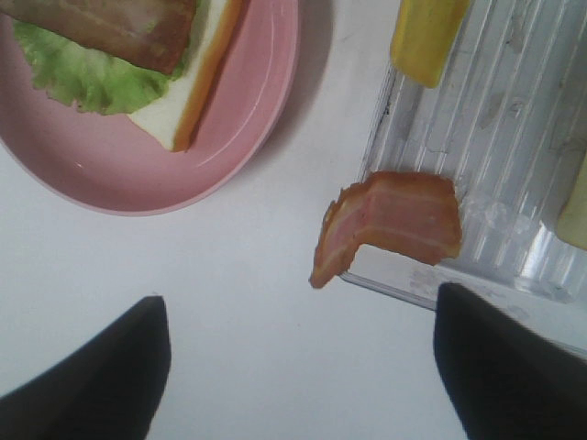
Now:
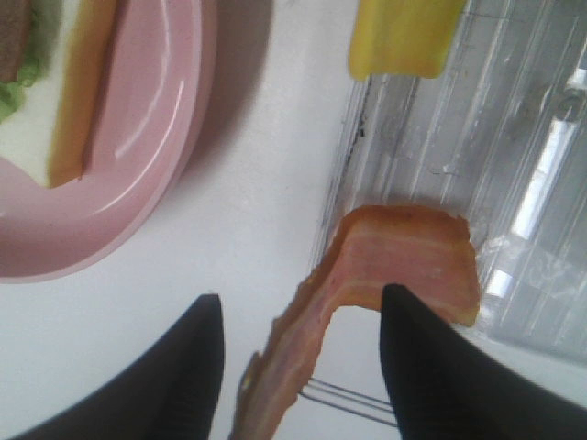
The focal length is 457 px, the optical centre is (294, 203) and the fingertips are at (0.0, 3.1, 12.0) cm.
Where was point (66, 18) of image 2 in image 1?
[205, 40]
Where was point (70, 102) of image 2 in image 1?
[196, 93]
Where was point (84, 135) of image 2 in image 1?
[196, 120]
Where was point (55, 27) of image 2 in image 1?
[197, 45]
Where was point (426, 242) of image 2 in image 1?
[424, 198]
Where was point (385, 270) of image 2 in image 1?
[396, 219]
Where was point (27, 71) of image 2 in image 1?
[177, 71]
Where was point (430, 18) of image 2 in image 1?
[429, 48]
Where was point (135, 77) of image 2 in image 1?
[236, 83]
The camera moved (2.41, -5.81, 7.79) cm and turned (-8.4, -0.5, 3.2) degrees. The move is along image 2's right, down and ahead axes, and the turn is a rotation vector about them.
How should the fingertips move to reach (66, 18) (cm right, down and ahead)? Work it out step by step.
In image 1: (205, 40)
Lens distortion: small
Corrected for the turn = (205, 40) rotated by (8.4, 0.5, -3.2) degrees = (192, -34)
Parallax in x = 192 - 66 = 126 px
Pixels from centre = 192 - 294 = -102 px
Depth = (focal length × move right - pixels from centre × move ahead) / parallax = (457 × 2.41 - (-102) × 7.79) / 126 = (1101.37 - (-794.58)) / 126 = 1895.95 / 126 = 15.0 cm
Right of the camera ≈ -7.4 cm
Down from the camera ≈ -6.0 cm
Offset = (right, down, depth) - fingertips = (-7.4, -6.0, 15.0) - (0.0, 3.1, 12.0) = (-7.4, -9.1, 3.0) cm
Would closing now pinch that exact spot? no
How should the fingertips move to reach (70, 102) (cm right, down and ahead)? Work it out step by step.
In image 1: (196, 93)
Lens distortion: small
Corrected for the turn = (196, 93) rotated by (8.4, 0.5, -3.2) degrees = (187, 25)
Parallax in x = 187 - 70 = 117 px
Pixels from centre = 187 - 294 = -107 px
Depth = (focal length × move right - pixels from centre × move ahead) / parallax = (457 × 2.41 - (-107) × 7.79) / 117 = (1101.37 - (-833.53)) / 117 = 1934.9 / 117 = 16.5 cm
Right of the camera = (x - centre x) × depth / focal length = (70 - 294) × 16.5 / 457 = -8.1 cm
Down from the camera = (y - centre y) × depth / focal length = (102 - 203) × 16.5 / 457 = -3.6 cm
Offset = (right, down, depth) - fingertips = (-8.1, -3.6, 16.5) - (0.0, 3.1, 12.0) = (-8.1, -6.7, 4.5) cm
Would closing now pinch that exact spot? no
